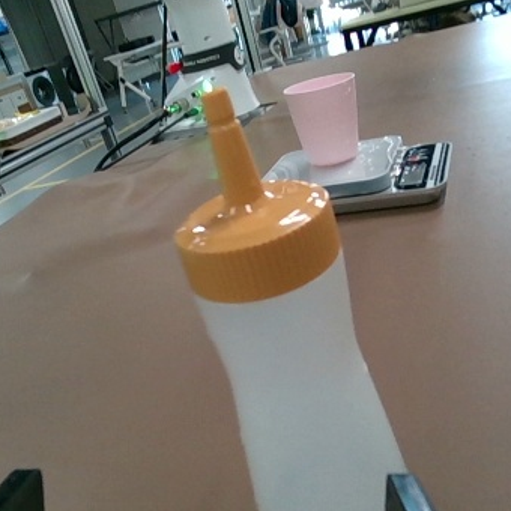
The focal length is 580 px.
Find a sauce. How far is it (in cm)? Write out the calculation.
Pixel: (284, 406)
Endpoints: (220, 359), (351, 321)
Size in the image = sqrt((351 - 220)**2 + (359 - 321)**2) = 136 px
Physical size ~ 4.7 cm
Depth = focal length * physical size / size in the image = 580 * 4.7 / 136 = 20.0 cm
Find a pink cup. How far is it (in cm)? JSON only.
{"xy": [320, 117], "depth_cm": 59.0}
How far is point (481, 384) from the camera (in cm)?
32.2
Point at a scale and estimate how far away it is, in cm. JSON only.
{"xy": [382, 175], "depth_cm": 56.3}
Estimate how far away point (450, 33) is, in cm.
152.6
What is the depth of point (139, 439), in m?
0.355
